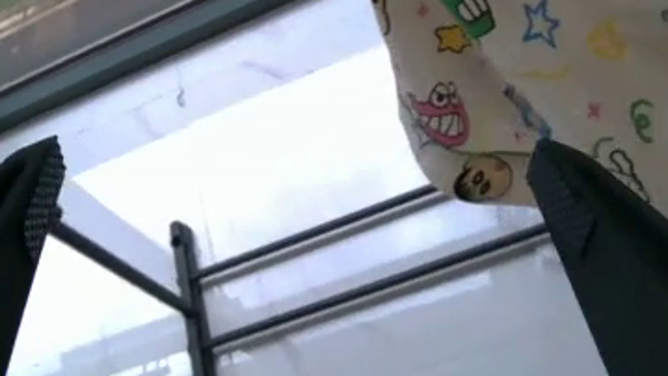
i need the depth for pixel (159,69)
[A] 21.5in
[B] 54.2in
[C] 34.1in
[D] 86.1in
[B] 54.2in
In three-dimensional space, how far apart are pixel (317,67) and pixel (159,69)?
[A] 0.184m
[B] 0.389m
[B] 0.389m
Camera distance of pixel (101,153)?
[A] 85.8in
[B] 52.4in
[B] 52.4in
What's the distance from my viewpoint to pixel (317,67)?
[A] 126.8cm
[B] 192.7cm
[A] 126.8cm
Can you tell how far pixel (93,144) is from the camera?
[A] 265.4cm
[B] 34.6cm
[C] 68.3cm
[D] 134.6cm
[D] 134.6cm
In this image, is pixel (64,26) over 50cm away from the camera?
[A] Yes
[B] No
[A] Yes
